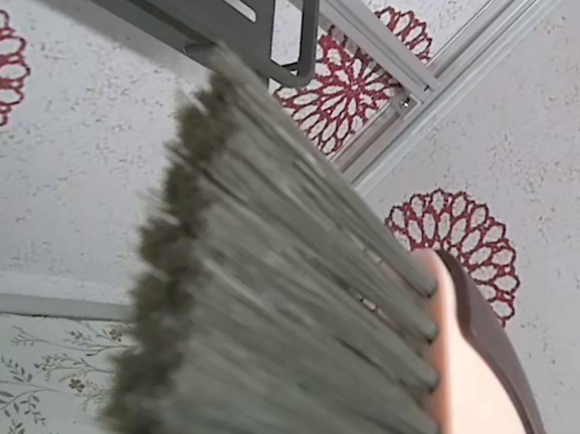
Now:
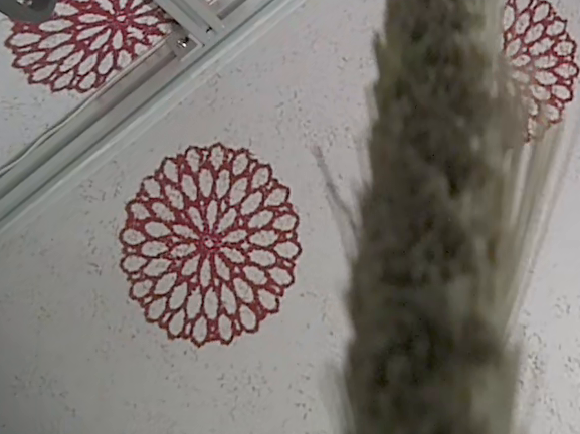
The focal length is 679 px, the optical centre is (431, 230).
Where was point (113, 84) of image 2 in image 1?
[349, 146]
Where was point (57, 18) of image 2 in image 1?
[307, 92]
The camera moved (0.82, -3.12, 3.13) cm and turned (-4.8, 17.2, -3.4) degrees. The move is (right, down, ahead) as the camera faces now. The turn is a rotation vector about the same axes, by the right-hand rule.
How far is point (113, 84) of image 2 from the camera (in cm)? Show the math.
Same point in image 1: (349, 146)
Lens distortion: small, but non-square pixels can throw off triangulation
Depth by eye: about 74.7 cm
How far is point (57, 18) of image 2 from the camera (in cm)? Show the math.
Same point in image 1: (307, 92)
Lens distortion: small, but non-square pixels can throw off triangulation
Depth by eye: about 62.2 cm
